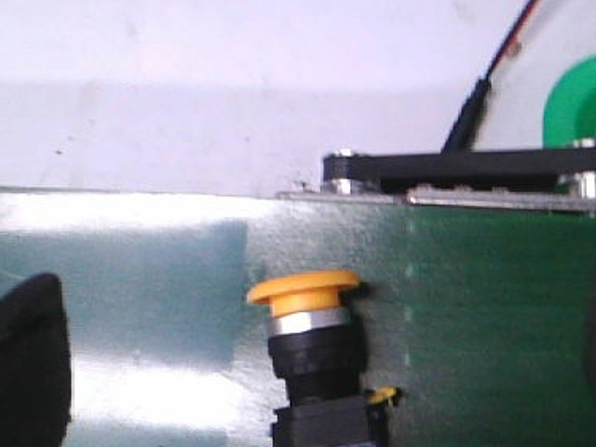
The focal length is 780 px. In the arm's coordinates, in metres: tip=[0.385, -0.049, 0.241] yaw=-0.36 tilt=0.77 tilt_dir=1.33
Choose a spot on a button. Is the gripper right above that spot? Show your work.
Button: pixel (313, 376)
Spot straight below the gripper: (392, 394)
Error right in the image ≈ -0.026 m
Error up in the image ≈ 0.005 m
Image right, in the arm's axes = (cos(yaw), sin(yaw)) = (cos(-0.36), sin(-0.36)) = (0.936, -0.352)
Image up, in the arm's axes = (-sin(yaw), cos(yaw)) = (0.352, 0.936)
Move = error right × image right + error up × image up = -0.026 × (0.936, -0.352) + 0.005 × (0.352, 0.936) = (-0.023, 0.014) m
Goal = tip + move = (0.385, -0.049) + (-0.023, 0.014) = (0.362, -0.035) m
Distance to move = √((-0.023)² + 0.014²) = 0.027 m
Lined up (within 0.02 m)? 0.027 ≥ 0.02, so no
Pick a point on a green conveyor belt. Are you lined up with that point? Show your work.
Green conveyor belt: pixel (137, 385)
Spot straight below the gripper: (392, 394)
Error right in the image ≈ -0.089 m
Error up in the image ≈ 0.005 m
Image right, in the arm's axes = (cos(yaw), sin(yaw)) = (cos(-0.36), sin(-0.36)) = (0.936, -0.352)
Image up, in the arm's axes = (-sin(yaw), cos(yaw)) = (0.352, 0.936)
Move = error right × image right + error up × image up = -0.089 × (0.936, -0.352) + 0.005 × (0.352, 0.936) = (-0.082, 0.036) m
Goal = tip + move = (0.385, -0.049) + (-0.082, 0.036) = (0.303, -0.013) m
Distance to move = √((-0.082)² + 0.036²) = 0.090 m
Lined up (within 0.02 m)? 0.090 ≥ 0.02, so no
